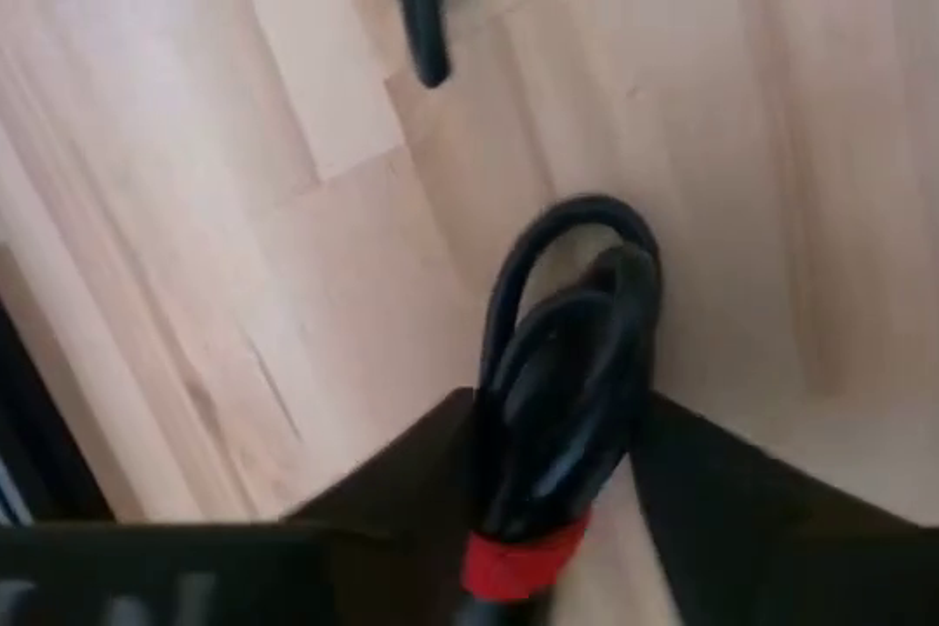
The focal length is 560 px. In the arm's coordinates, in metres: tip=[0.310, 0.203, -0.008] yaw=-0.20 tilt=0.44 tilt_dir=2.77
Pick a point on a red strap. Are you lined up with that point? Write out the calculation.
Red strap: pixel (510, 572)
Where the gripper would land: (557, 416)
Gap right in the picture ~ -0.002 m
Gap up in the picture ~ -0.022 m
Picture right, in the arm's axes = (cos(yaw), sin(yaw)) = (cos(-0.20), sin(-0.20)) = (0.980, -0.199)
Picture up, in the arm's axes = (-sin(yaw), cos(yaw)) = (0.199, 0.980)
Move = gap right * picture right + gap up * picture up = -0.002 * (0.980, -0.199) + (-0.022) * (0.199, 0.980) = (-0.006, -0.021) m
Goal = tip + move = (0.310, 0.203) + (-0.006, -0.021) = (0.304, 0.182) m
Length of the move = sqrt((-0.006)**2 + (-0.021)**2) = 0.022 m
Lined up (within 0.02 m)? 0.022 >= 0.02, so no
